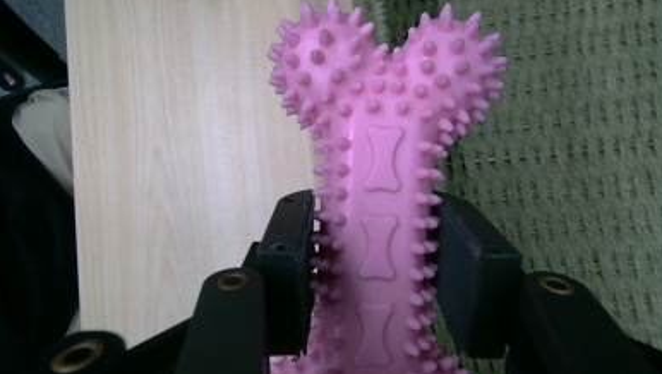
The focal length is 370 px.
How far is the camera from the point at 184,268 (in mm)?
272

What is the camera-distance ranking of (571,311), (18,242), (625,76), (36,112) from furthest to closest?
1. (36,112)
2. (18,242)
3. (625,76)
4. (571,311)

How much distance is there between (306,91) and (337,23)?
0.016 metres

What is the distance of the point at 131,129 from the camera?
29.2 centimetres

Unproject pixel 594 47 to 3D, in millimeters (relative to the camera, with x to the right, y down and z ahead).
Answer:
(185, -98, 260)

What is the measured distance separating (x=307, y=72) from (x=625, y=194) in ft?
0.853

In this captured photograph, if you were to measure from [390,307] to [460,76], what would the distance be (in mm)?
49

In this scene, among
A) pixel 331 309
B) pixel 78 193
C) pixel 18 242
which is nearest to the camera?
pixel 331 309

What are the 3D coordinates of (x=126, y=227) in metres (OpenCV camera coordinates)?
(-0.154, 0.030, 0.281)

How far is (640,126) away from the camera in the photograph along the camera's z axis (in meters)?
0.248

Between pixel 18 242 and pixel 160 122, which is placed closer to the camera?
pixel 160 122

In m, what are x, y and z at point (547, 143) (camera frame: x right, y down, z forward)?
(0.149, -0.030, 0.253)

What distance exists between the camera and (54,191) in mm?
373

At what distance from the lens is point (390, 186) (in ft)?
0.248

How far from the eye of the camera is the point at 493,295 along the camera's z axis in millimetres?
67

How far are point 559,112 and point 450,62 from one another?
0.739ft

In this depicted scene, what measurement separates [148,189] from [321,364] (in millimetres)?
252

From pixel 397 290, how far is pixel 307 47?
54 millimetres

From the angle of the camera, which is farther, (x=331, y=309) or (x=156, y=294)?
(x=156, y=294)

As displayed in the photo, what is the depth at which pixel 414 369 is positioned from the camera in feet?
0.239

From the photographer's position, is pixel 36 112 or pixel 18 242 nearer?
pixel 18 242

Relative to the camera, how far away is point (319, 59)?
0.256 ft

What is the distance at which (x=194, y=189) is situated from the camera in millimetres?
279
